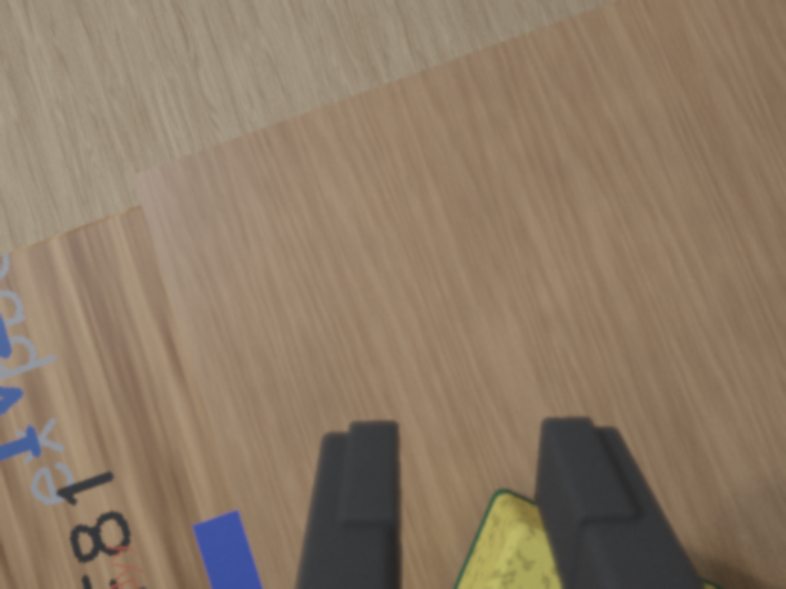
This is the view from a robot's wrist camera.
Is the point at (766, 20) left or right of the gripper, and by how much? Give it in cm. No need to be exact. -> right 11
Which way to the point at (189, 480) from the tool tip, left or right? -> left
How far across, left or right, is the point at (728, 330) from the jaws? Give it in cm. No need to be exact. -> right 9
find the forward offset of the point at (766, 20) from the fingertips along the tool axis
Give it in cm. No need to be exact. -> 13
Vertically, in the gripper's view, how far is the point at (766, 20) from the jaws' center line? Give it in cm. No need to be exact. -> up 7
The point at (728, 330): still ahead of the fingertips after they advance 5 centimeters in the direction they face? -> yes
